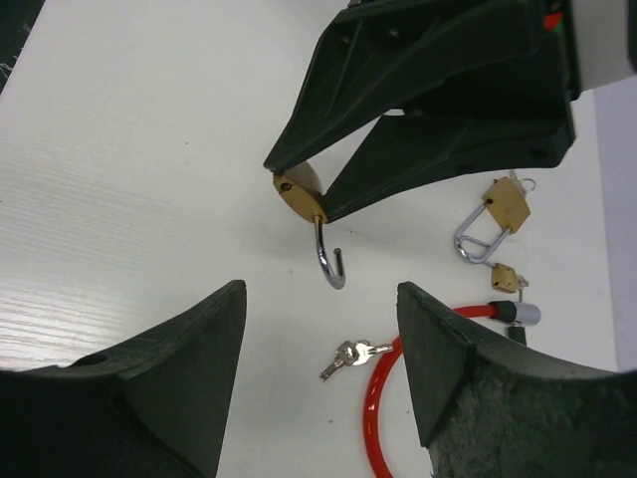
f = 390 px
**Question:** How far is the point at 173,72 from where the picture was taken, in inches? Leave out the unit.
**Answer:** 13.1

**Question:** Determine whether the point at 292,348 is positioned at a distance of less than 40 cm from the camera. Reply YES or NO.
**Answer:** YES.

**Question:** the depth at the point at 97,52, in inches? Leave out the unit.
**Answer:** 12.2

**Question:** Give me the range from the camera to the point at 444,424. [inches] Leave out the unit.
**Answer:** 3.7

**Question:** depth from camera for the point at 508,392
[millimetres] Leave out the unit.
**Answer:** 61

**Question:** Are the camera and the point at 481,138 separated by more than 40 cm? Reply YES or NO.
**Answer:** NO.

